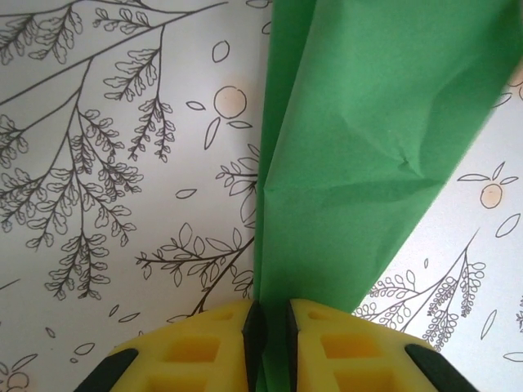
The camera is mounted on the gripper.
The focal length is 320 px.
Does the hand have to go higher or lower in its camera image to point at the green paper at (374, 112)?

Up from the camera's view.

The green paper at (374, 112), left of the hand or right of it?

Looks like right.

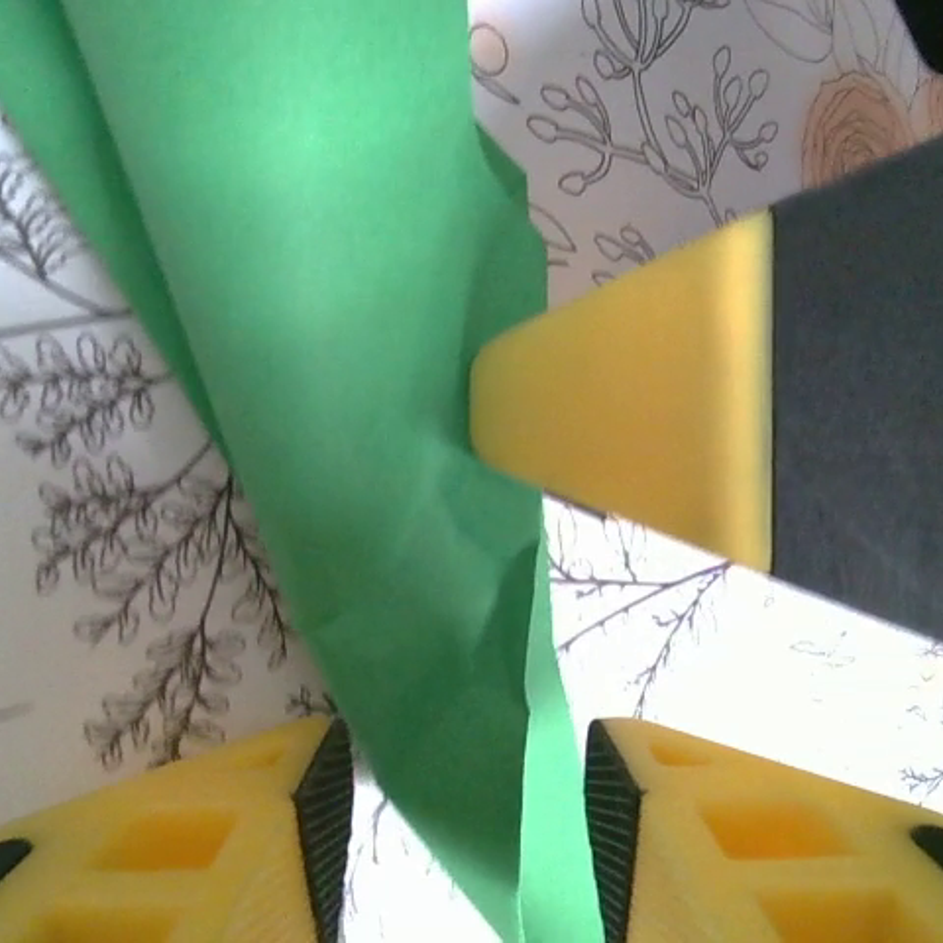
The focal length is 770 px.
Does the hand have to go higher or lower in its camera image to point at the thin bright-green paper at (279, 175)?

Up from the camera's view.

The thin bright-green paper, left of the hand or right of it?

Looks like left.

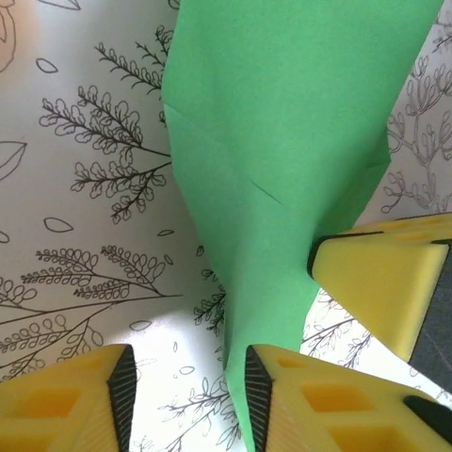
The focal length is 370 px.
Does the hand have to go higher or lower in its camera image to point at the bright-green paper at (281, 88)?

Up from the camera's view.

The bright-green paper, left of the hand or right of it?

Looks like right.

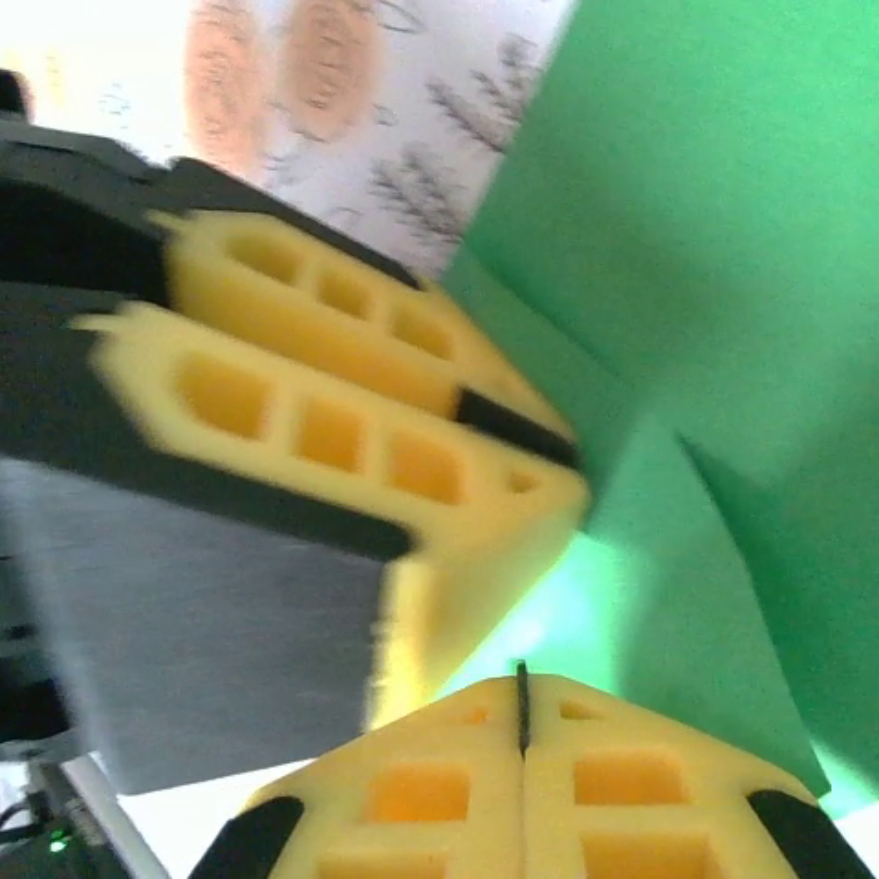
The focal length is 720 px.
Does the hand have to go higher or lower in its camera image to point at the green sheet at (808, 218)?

Up from the camera's view.

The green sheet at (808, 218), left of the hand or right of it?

Looks like right.

